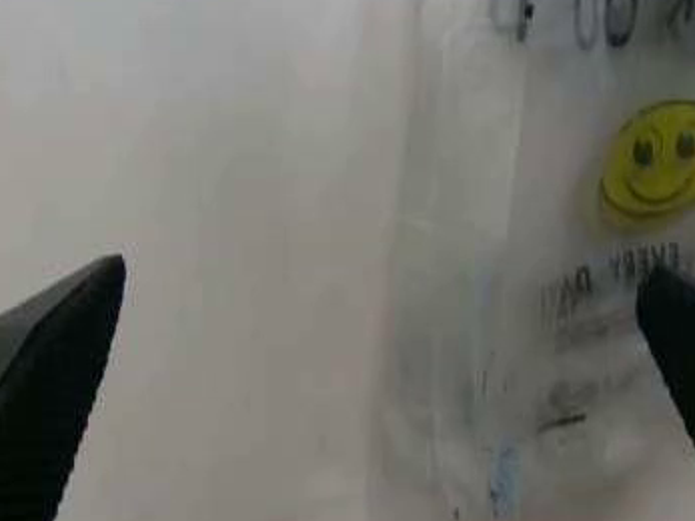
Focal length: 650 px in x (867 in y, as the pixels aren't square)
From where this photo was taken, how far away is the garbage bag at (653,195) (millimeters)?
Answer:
469 millimeters.
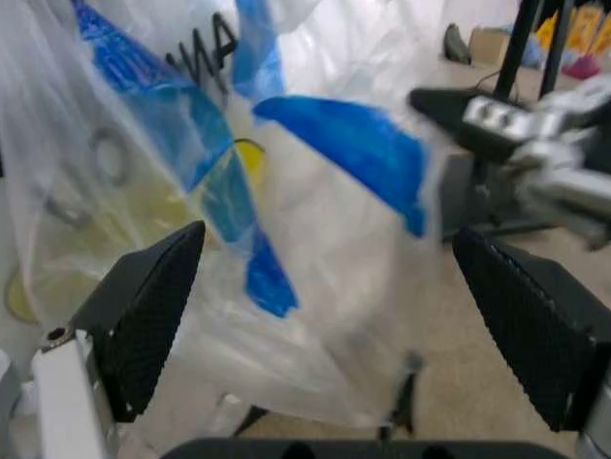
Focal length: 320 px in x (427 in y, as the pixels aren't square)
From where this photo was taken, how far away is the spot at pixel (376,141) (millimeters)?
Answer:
197 millimeters.
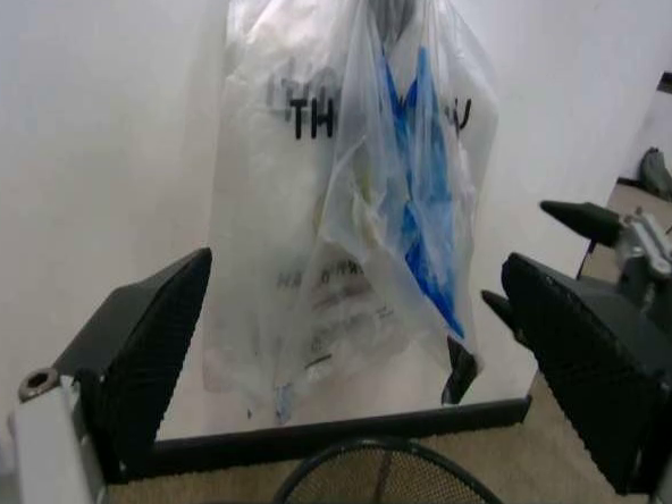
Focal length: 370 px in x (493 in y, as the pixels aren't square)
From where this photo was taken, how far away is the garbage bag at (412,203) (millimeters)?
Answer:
401 millimeters.
